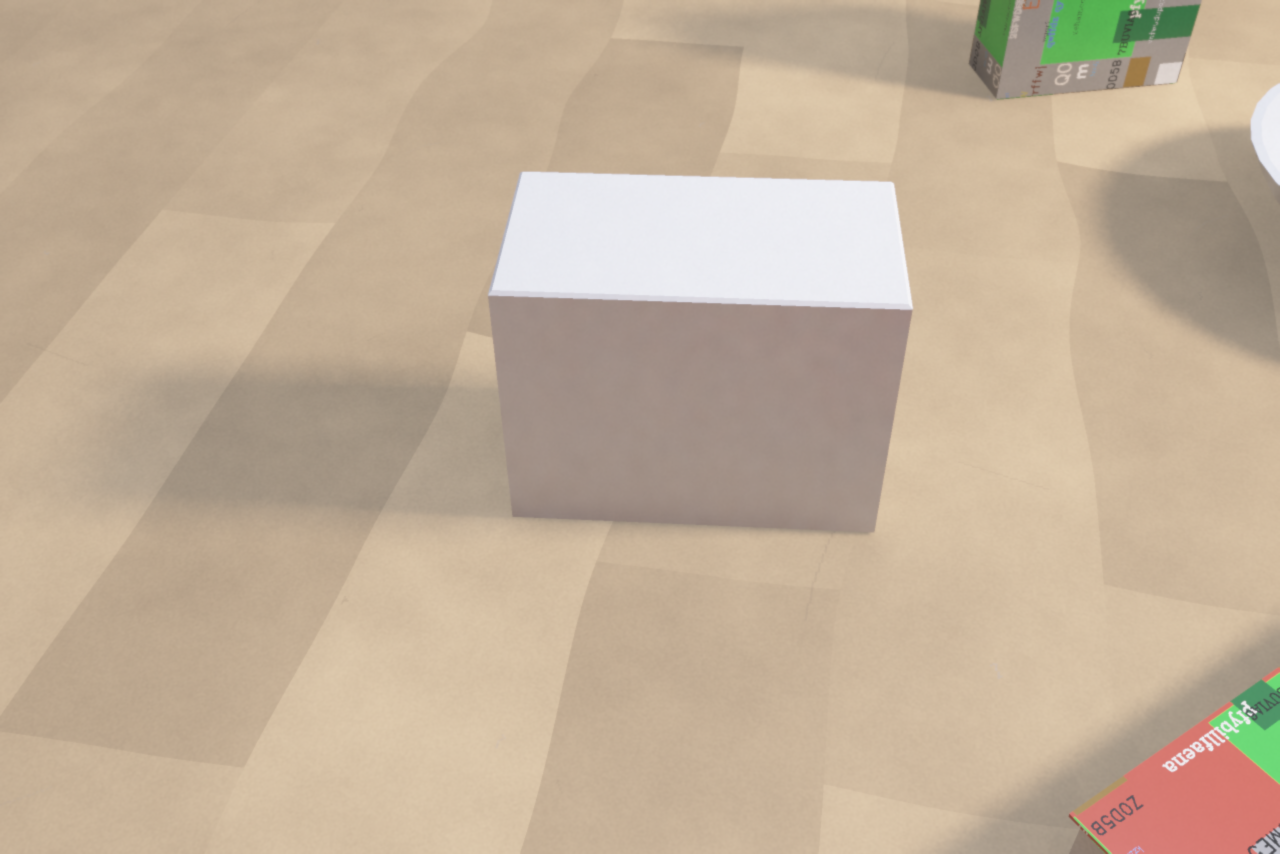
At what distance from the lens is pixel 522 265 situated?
26.3 cm

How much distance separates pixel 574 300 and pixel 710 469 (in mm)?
55

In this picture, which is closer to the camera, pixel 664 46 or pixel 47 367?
pixel 47 367

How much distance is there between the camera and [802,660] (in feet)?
0.884

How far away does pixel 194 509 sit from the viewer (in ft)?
0.998

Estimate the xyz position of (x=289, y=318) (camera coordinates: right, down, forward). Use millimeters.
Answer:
(-100, -31, 360)

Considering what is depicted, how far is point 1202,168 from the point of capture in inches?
16.36

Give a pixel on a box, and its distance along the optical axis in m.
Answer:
(699, 348), 0.262 m

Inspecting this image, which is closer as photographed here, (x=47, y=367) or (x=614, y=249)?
(x=614, y=249)

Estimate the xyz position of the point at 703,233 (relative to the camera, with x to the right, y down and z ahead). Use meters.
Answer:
(0.014, -0.042, 0.271)

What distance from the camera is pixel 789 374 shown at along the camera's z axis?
10.44 inches

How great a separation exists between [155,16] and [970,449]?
0.379 meters

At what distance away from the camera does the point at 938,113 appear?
0.444 meters

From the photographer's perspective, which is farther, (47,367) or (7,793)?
(47,367)

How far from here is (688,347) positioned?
0.262 m

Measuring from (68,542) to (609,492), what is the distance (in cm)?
12.8

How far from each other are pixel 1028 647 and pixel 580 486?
0.345 ft

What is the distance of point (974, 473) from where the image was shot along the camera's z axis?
12.25 inches
